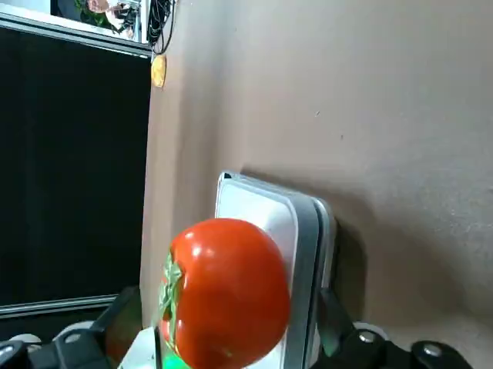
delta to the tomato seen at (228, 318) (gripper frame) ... 0mm left / 4mm down / 20mm back
